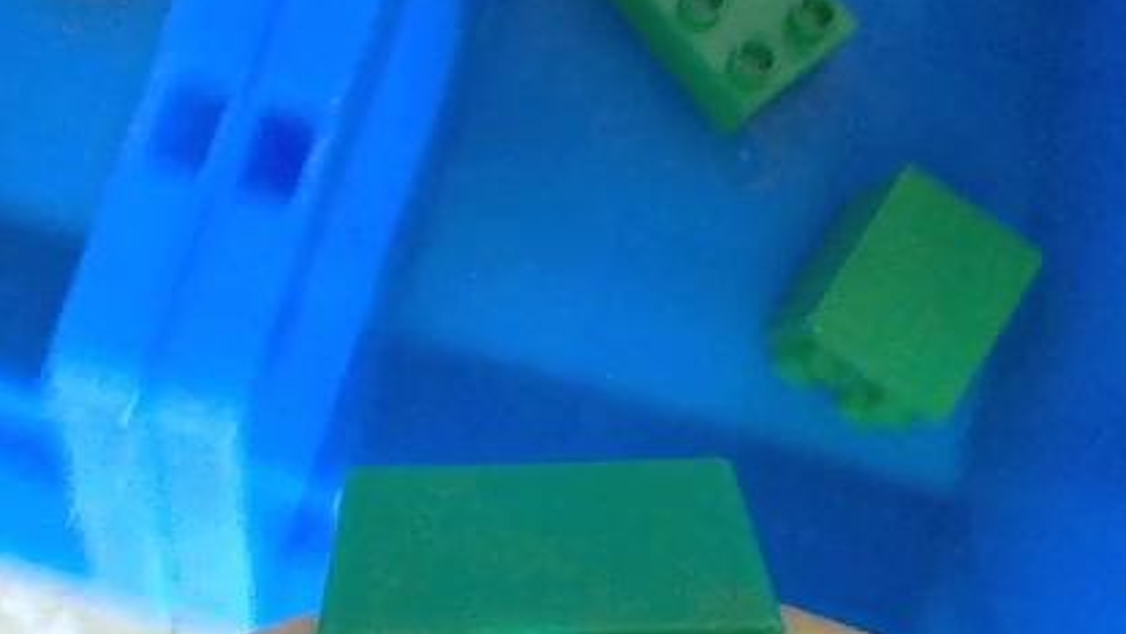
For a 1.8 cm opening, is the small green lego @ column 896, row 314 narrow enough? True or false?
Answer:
false
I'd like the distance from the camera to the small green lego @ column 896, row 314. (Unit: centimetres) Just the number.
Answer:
20
